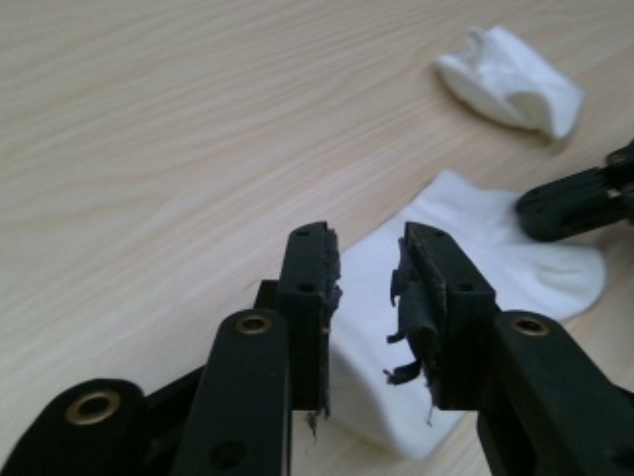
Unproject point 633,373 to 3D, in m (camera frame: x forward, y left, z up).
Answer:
(0.183, -0.139, -0.060)

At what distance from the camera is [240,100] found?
0.241 m

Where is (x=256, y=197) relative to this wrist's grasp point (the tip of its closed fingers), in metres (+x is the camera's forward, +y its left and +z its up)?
(0.092, 0.041, 0.027)

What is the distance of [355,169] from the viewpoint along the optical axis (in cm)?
22.6

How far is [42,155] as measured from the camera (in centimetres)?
19.9

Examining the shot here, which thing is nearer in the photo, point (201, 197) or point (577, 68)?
point (201, 197)

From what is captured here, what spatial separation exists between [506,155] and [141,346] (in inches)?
8.60

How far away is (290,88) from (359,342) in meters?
0.161

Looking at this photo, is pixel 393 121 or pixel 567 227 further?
pixel 393 121

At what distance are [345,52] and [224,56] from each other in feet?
0.260

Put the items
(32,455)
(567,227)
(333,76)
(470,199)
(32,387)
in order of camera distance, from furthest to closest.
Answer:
(333,76)
(470,199)
(567,227)
(32,387)
(32,455)

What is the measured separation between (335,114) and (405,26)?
0.396 feet

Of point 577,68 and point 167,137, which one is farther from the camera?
point 577,68

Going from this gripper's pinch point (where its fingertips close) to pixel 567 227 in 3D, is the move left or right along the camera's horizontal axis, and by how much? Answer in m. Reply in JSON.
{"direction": "right", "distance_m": 0.106}

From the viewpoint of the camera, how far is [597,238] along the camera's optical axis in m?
0.225

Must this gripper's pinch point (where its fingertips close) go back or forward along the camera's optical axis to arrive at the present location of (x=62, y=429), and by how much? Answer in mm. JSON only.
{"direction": "back", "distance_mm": 62}

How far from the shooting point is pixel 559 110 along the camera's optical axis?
0.259m

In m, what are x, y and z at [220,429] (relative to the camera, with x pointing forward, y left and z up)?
(0.048, 0.011, -0.021)

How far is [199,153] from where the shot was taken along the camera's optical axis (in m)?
0.215

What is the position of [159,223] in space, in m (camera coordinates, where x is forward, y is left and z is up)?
(0.189, 0.068, 0.006)

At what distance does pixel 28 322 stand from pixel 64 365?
22 millimetres

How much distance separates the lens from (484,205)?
0.225m

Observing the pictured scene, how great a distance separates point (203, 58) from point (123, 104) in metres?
0.058

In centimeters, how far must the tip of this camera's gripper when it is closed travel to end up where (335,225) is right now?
9.1

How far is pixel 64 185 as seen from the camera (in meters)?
0.192

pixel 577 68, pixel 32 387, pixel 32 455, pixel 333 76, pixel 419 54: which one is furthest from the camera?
pixel 577 68

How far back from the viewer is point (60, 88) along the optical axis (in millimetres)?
224
